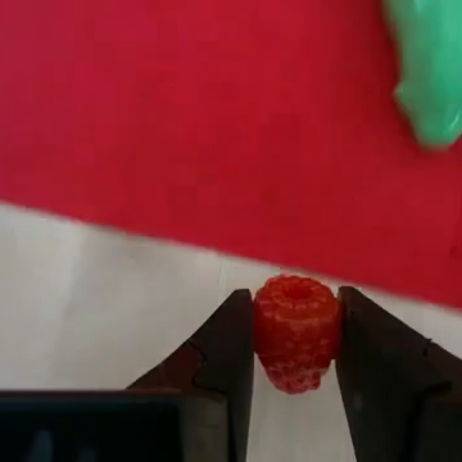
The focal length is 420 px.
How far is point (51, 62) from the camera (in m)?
0.131
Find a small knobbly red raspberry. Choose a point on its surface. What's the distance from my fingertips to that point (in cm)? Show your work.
Where the fingertips would meet: at (281, 308), depth ~ 11.0 cm
Small knobbly red raspberry: at (295, 330), depth ~ 8.7 cm
Ahead = object depth - fingertip depth = 8.7 - 11.0 = -2.3 cm
Right of the fingertips ~ 0.1 cm
Down from the fingertips ~ 0.1 cm
Distance = sqrt(ahead**2 + right**2 + down**2) = sqrt((-2.3)**2 + 0.1**2 + 0.1**2) = 2.3 cm
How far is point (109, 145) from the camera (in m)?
0.126
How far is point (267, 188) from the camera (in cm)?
12.3
